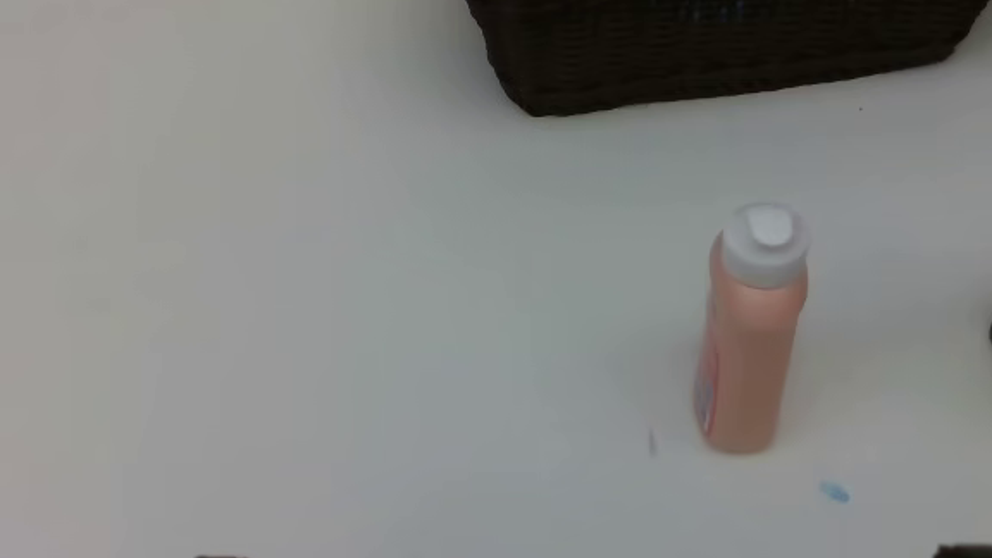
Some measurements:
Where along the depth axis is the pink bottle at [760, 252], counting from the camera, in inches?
13.3 inches
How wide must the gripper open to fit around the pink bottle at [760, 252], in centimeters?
3.1 centimeters
